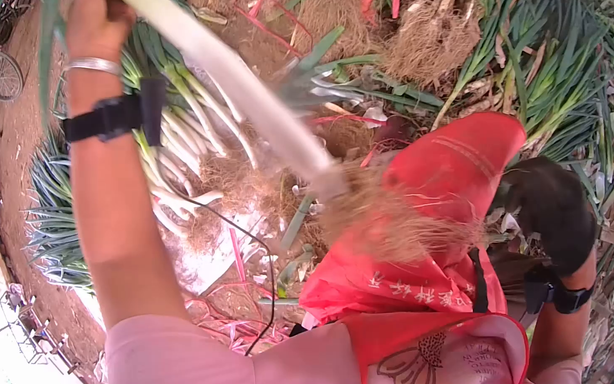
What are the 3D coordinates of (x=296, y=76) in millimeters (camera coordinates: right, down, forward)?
(-32, -344, 714)

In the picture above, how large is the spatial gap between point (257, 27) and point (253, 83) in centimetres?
70.2

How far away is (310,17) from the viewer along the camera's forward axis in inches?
22.92

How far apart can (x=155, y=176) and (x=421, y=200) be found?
787 mm

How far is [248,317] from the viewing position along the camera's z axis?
86.7 centimetres

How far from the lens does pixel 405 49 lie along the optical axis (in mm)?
512

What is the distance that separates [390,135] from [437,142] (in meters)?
0.331

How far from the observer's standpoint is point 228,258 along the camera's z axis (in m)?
0.822

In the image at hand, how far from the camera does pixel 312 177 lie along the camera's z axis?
0.198m

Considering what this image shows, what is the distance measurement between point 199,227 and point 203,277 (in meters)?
0.201

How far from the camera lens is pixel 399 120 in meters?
0.696

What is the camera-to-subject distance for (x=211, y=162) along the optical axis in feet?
2.420

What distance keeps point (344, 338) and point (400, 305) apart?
0.111m

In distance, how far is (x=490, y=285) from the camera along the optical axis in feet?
1.228

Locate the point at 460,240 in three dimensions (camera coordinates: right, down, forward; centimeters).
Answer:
(20.3, 6.9, 29.5)

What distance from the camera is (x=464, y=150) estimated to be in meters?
0.299

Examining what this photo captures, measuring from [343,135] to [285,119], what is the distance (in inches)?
22.15

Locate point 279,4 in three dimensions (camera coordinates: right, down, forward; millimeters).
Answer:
(-84, -556, 619)
